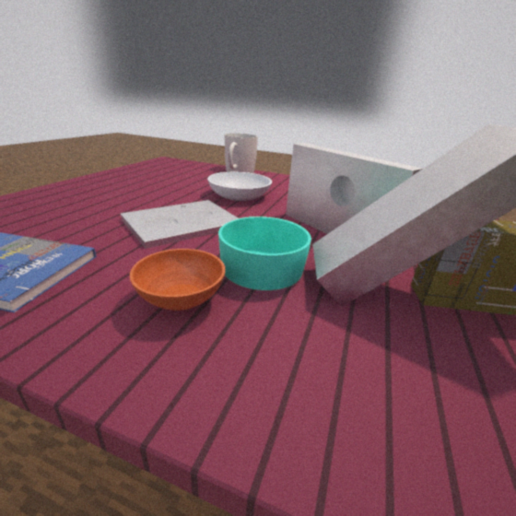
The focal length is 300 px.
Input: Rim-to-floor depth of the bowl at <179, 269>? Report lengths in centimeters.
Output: 3.2 centimetres
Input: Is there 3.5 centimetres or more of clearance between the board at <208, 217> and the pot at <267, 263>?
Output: yes
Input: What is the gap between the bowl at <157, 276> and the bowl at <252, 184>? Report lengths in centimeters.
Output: 26.3 centimetres
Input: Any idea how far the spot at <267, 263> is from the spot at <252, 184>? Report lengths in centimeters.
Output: 39.9 centimetres
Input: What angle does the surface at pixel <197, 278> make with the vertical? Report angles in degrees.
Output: 47 degrees
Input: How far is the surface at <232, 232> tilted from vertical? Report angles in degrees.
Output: 3 degrees
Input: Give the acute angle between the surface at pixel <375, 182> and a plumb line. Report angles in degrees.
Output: 0 degrees
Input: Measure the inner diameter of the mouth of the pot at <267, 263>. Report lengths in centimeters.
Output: 10.6 centimetres
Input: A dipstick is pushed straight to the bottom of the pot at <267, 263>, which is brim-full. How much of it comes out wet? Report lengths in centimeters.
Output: 4.5 centimetres
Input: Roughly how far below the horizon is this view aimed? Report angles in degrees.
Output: 29 degrees
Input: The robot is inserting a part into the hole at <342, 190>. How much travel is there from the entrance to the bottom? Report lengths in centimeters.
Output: 2.0 centimetres
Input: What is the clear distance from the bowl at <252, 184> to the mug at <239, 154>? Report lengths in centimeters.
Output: 8.7 centimetres
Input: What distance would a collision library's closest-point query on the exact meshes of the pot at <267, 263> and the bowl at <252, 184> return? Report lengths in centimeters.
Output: 17.7 centimetres
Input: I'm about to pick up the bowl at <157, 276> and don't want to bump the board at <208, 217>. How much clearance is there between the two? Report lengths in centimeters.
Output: 9.0 centimetres
